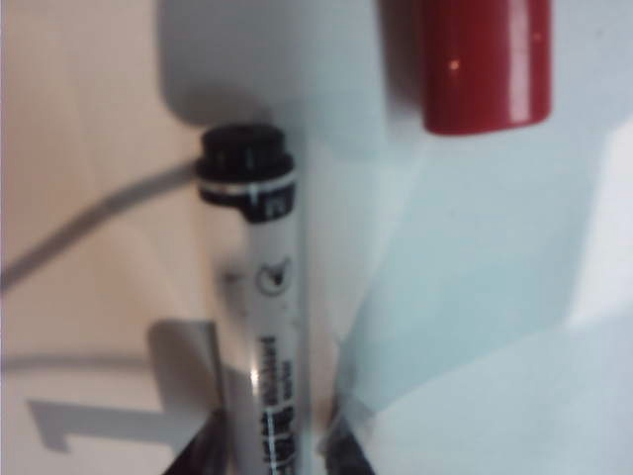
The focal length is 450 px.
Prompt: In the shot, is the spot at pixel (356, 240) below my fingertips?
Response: no

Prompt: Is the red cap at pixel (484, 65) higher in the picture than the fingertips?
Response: yes

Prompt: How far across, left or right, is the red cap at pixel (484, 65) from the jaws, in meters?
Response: right 0.028

